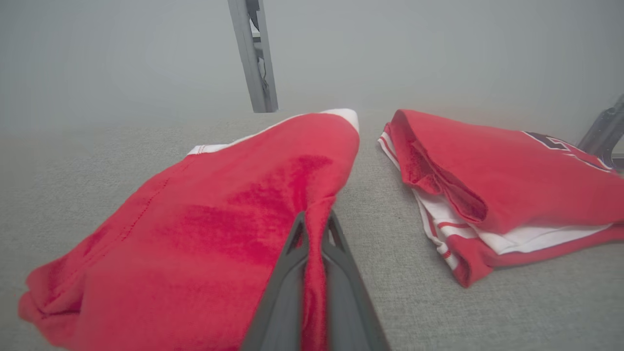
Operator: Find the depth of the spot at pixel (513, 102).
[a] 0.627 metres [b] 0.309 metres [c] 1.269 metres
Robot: a
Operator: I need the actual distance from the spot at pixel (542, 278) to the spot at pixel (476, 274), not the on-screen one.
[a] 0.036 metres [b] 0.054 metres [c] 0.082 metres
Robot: b
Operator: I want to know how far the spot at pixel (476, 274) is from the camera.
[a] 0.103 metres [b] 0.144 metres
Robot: b
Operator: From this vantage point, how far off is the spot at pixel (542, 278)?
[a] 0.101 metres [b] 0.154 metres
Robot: b
